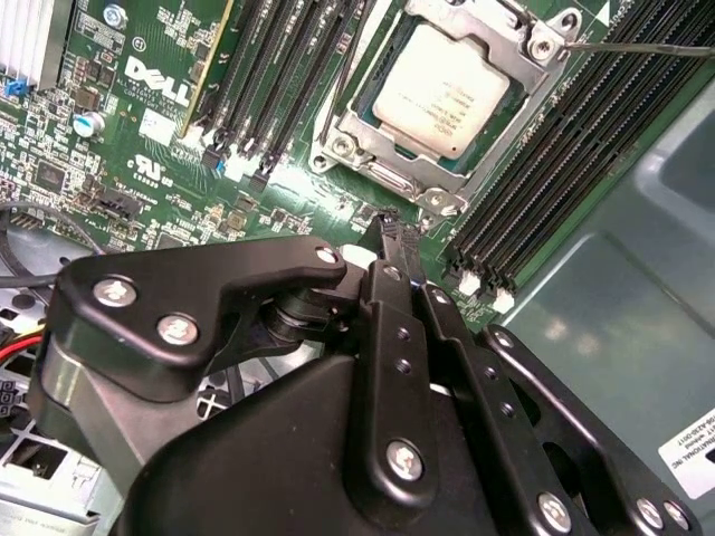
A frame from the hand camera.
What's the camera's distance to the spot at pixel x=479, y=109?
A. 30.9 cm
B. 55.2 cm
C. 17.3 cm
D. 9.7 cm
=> C
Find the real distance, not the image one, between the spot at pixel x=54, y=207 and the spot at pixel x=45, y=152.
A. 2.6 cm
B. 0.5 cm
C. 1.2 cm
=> A
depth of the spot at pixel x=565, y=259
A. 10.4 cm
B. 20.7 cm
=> B
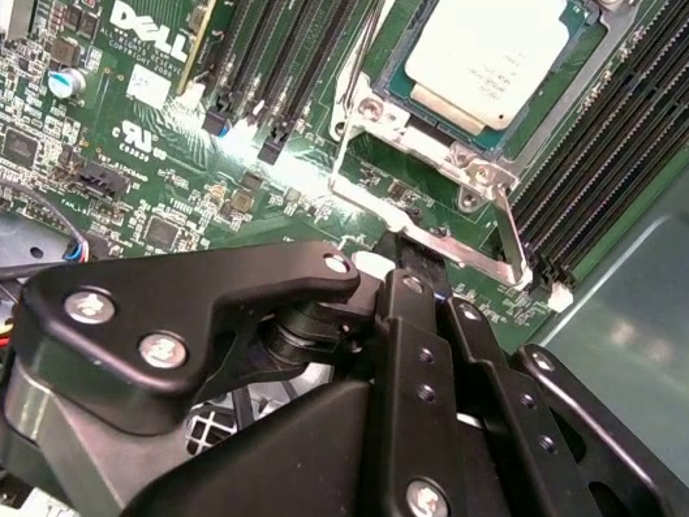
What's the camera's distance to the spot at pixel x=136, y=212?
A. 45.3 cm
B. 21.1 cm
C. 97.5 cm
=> B
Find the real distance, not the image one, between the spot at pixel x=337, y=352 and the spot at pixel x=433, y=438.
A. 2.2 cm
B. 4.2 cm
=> B
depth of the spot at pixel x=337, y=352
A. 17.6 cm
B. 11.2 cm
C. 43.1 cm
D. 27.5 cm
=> B
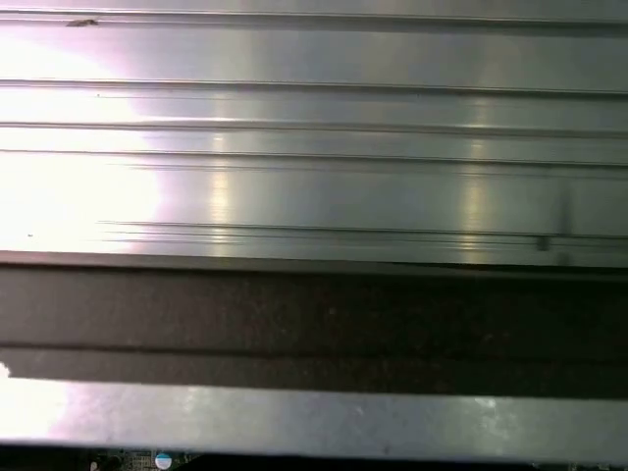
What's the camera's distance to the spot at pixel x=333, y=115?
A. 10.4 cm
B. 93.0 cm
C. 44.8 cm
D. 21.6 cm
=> D
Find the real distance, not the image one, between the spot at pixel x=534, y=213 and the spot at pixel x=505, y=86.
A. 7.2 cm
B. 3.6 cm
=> A
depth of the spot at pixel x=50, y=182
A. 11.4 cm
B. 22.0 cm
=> B
